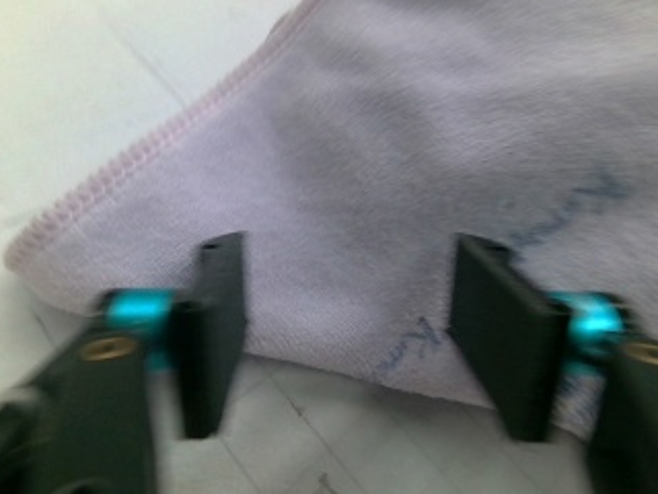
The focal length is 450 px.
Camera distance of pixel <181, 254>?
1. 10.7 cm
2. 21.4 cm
1
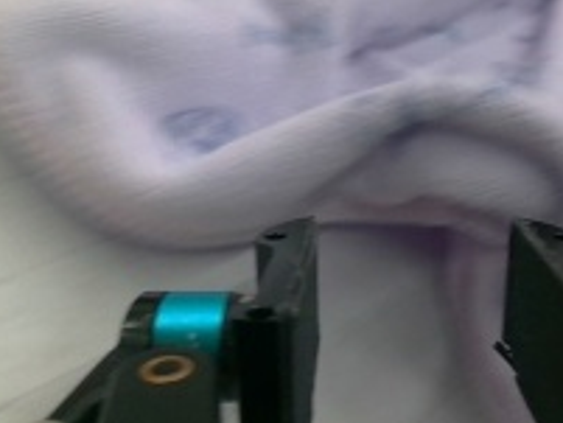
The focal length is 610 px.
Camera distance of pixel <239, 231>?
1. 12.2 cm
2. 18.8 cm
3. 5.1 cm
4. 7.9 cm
1
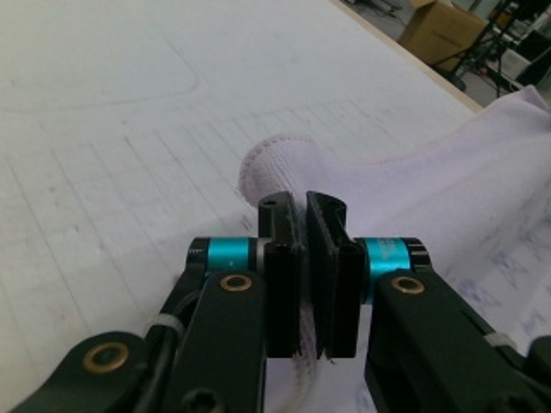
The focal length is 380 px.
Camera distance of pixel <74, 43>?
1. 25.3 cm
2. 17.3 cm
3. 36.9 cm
1
